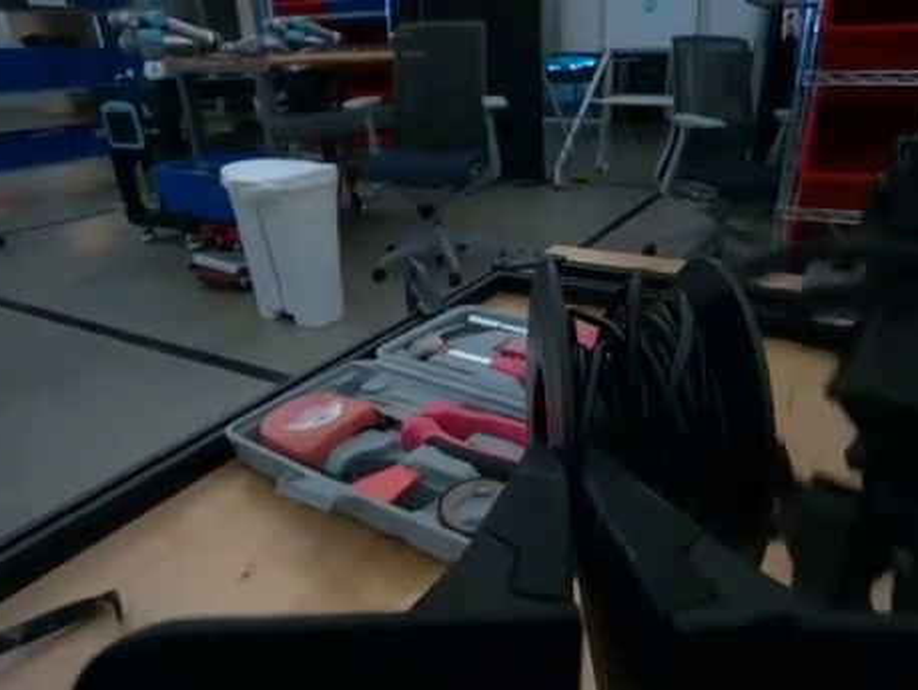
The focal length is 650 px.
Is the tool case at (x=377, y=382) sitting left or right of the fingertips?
Left, judging by the image.
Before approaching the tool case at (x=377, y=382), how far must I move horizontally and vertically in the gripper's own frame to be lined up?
It's 10.8 cm left and 10.8 cm down in the gripper's frame.
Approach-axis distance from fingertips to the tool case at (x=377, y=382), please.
32.2 cm from the fingertips.
